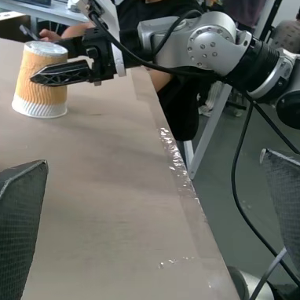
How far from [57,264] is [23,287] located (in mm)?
145

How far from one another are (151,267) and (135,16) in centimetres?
91.8

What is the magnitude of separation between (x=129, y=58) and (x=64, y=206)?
0.626ft

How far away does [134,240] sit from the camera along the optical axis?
0.252 meters

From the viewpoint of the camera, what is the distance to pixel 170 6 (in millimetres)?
929

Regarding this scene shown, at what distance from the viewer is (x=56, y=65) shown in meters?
0.353

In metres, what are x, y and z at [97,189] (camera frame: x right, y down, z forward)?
(-0.051, 0.038, 0.298)

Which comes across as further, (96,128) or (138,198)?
(96,128)

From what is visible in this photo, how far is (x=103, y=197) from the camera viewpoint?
290mm

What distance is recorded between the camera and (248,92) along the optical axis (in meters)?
0.382

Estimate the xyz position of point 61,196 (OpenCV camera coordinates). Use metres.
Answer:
(-0.079, 0.041, 0.274)

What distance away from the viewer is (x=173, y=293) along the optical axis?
0.716 feet

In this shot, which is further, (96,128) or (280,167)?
(96,128)

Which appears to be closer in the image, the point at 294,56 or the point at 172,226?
the point at 172,226

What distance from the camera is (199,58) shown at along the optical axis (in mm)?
360

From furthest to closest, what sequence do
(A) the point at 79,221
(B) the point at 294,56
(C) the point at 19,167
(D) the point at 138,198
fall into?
(B) the point at 294,56 > (D) the point at 138,198 > (A) the point at 79,221 > (C) the point at 19,167

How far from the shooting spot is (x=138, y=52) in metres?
0.369

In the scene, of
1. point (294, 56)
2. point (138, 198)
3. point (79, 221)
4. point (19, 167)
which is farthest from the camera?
point (294, 56)

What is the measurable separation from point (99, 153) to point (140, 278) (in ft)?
0.548

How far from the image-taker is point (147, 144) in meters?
0.400

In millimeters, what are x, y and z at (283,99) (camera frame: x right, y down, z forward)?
(154, -58, 368)

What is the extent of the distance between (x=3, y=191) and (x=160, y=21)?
35.0 cm

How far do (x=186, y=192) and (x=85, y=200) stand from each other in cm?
11.1
